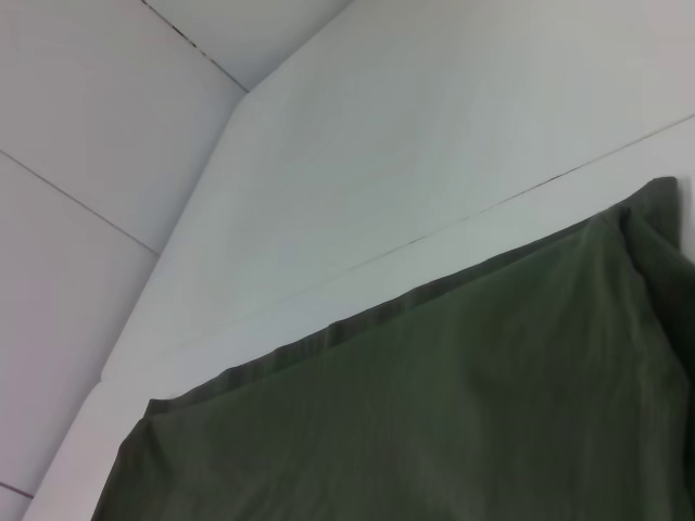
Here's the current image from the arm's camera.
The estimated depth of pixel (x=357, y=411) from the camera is 412 millimeters.
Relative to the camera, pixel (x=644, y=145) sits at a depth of 356 millimeters.
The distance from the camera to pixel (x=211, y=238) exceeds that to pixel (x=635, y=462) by 623 millimeters.
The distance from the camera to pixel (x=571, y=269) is 340 millimeters.
